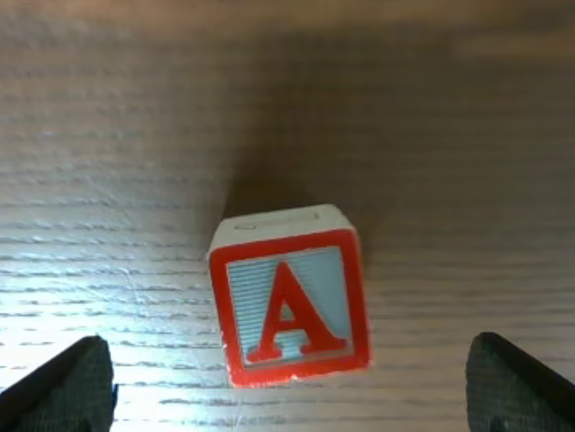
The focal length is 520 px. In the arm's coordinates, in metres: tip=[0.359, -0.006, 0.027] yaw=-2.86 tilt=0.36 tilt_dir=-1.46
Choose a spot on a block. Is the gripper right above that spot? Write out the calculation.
Block: at (285, 259)
Where the gripper would land: (279, 359)
Gap right in the picture ≈ 0.001 m
Gap up in the picture ≈ 0.021 m
Picture right, in the arm's axes = (cos(yaw), sin(yaw)) = (cos(-2.86), sin(-2.86)) = (-0.961, -0.278)
Picture up, in the arm's axes = (-sin(yaw), cos(yaw)) = (0.278, -0.961)
Move = gap right · picture right + gap up · picture up = 0.001 · (-0.961, -0.278) + 0.021 · (0.278, -0.961) = (0.005, -0.020) m
Goal = tip + move = (0.359, -0.006) + (0.005, -0.020) = (0.364, -0.026) m
Length of the move = √(0.005² + (-0.020)²) = 0.021 m
Lined up (within 0.02 m)? 0.021 ≥ 0.02, so no
